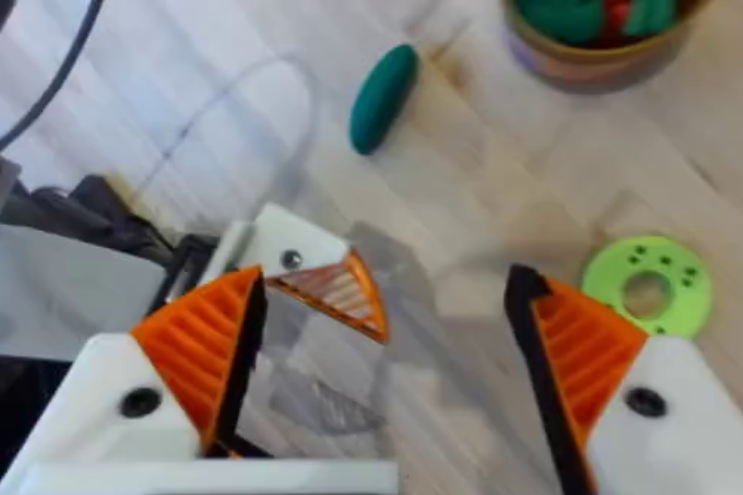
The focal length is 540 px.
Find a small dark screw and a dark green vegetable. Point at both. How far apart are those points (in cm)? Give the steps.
Small dark screw: pixel (142, 399), depth ≈ 16.6 cm
Dark green vegetable: pixel (389, 83), depth ≈ 42.2 cm
Gap in the image plane ≈ 19.7 cm
Depth gap = 42.2 - 16.6 = 25.6 cm
Straight-line distance = √(gap in the image plane² + depth gap²) = √(19.7² + 25.6²) = 32.3 cm
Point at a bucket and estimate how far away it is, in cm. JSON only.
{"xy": [582, 68], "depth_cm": 36.1}
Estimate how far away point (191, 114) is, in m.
0.49
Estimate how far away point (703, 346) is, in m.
0.41
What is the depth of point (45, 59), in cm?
51.9
